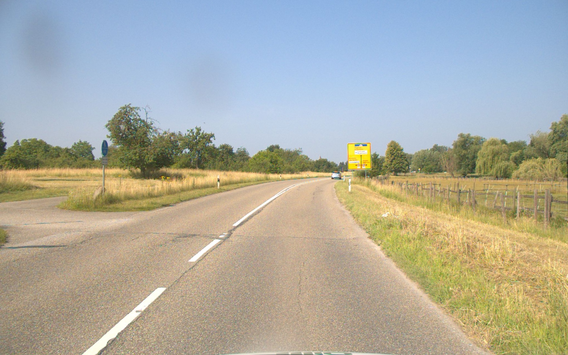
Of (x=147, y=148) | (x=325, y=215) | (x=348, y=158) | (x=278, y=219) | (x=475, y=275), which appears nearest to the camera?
(x=475, y=275)

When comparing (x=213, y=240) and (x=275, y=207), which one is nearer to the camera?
(x=213, y=240)

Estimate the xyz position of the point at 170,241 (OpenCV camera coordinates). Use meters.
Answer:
(-2.62, 1.41, 10.57)

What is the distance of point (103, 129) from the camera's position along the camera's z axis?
48.5m

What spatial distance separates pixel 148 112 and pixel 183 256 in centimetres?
4334

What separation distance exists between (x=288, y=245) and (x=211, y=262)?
2.57 meters

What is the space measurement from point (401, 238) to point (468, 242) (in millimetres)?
1366

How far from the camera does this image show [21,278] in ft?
22.4

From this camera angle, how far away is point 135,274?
721cm

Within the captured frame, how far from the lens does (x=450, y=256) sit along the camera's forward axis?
345 inches

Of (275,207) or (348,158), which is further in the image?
(348,158)

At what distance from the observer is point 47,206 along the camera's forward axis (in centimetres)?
1836

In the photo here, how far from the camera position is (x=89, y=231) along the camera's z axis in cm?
1211

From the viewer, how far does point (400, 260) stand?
8.34 meters

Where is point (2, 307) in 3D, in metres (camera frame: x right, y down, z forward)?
(-3.20, 1.42, 5.35)

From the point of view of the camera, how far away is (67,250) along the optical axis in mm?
9161

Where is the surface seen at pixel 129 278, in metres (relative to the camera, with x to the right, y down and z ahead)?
(-2.27, 1.42, 6.81)

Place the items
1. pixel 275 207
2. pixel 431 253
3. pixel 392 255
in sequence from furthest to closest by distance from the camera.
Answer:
pixel 275 207 > pixel 392 255 > pixel 431 253

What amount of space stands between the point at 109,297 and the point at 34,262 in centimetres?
300

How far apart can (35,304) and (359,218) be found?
11419 mm

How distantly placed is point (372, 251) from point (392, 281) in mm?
2767

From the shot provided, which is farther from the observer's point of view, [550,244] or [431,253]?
[550,244]

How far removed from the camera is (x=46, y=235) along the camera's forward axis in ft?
36.1
